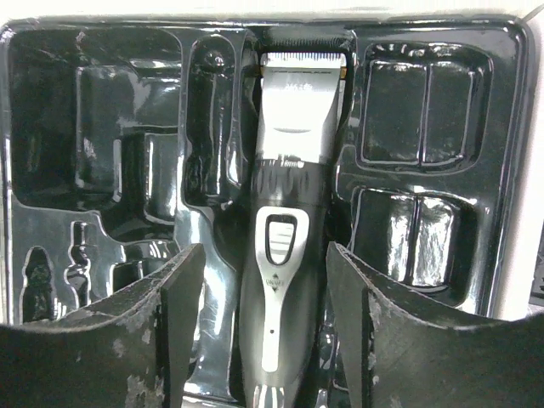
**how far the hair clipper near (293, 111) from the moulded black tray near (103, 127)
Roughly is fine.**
About 5 in

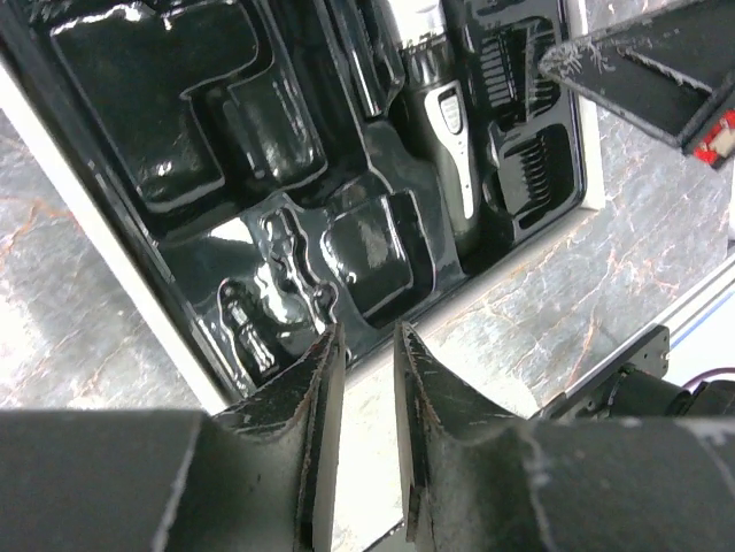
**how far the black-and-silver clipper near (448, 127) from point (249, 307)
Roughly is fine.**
About 5 in

